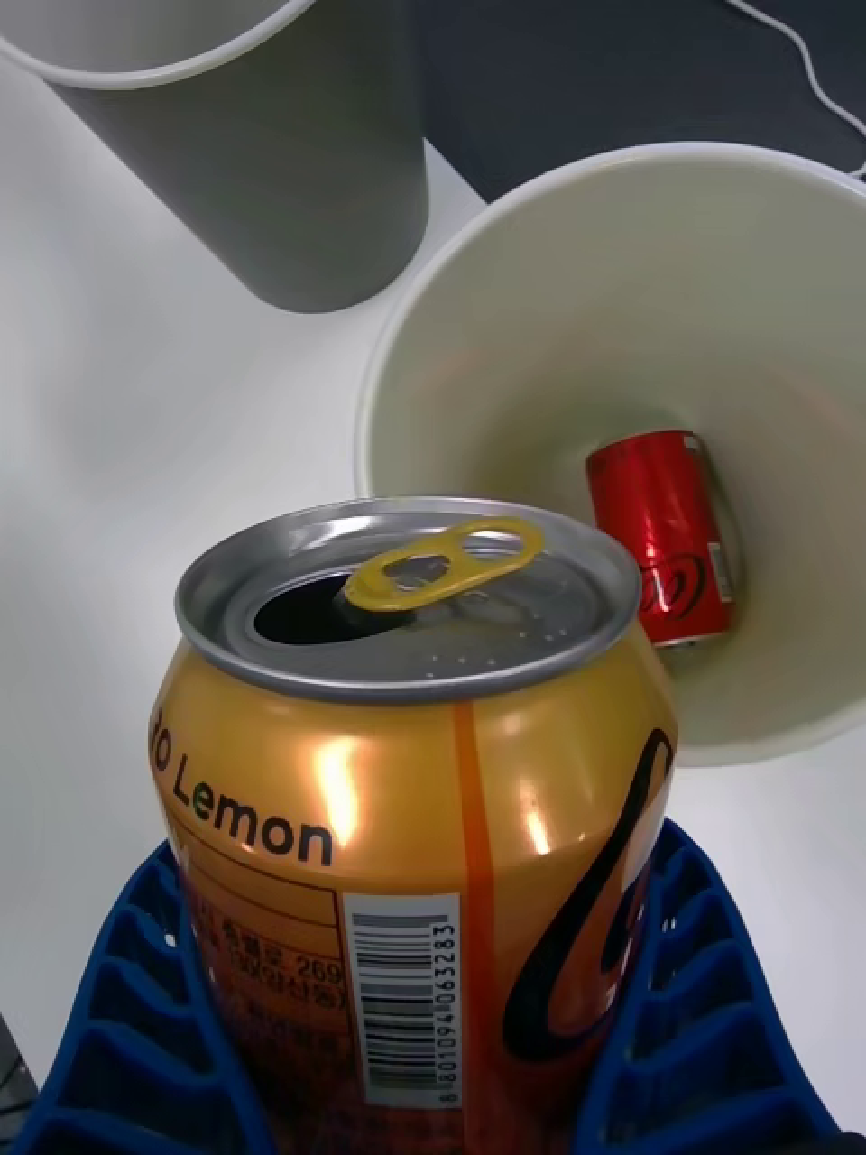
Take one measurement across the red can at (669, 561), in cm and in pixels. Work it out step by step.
Real size: about 11.9 cm
Endpoints: (640, 436), (688, 643)
Apparent size = sqrt((688 - 640)^2 + (643 - 436)^2) = 212 px
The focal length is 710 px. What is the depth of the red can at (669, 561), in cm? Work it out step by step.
Depth = focal length * real size / apparent size = 710 * 11.9 / 212 = 39.9 cm
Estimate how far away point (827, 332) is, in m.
0.281
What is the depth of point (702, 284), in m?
0.294
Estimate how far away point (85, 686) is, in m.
0.502
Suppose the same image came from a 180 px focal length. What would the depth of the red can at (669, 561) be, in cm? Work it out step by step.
Depth = focal length * real size / apparent size = 180 * 11.9 / 212 = 10.1 cm
